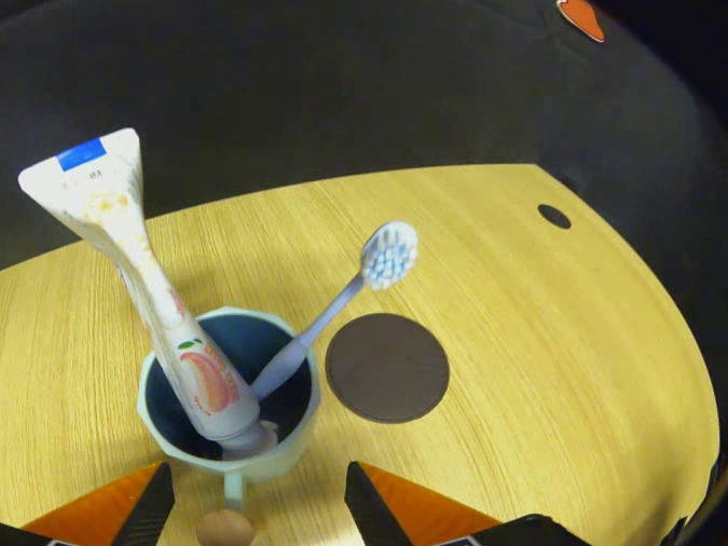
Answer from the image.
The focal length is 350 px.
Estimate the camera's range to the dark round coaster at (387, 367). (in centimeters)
27.5 centimeters
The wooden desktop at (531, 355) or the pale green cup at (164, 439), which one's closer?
the pale green cup
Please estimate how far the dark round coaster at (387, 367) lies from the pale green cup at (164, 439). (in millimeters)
194 millimeters
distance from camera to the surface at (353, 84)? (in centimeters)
31.8 centimeters
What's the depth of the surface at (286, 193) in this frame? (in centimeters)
41.5 centimeters
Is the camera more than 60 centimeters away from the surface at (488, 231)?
no
